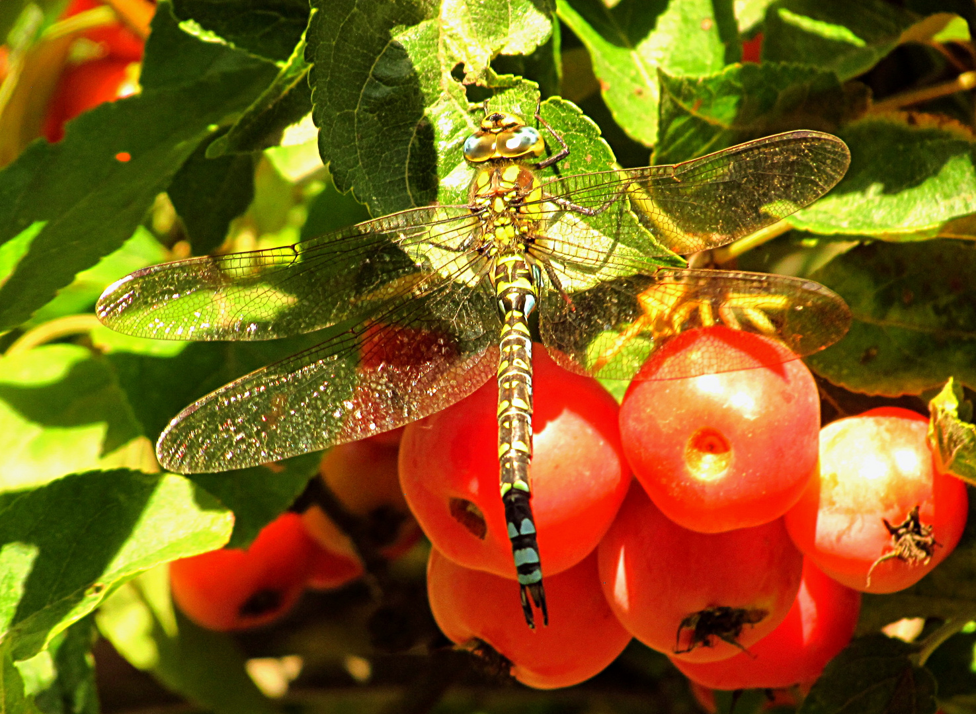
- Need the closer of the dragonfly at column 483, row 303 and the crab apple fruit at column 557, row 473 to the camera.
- The crab apple fruit
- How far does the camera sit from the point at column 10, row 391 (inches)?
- About 9.8 in
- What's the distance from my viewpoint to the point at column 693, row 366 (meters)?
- About 0.180 m
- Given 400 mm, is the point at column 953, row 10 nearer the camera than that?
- Yes
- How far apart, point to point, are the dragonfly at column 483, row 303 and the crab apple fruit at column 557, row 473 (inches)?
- About 1.7 in
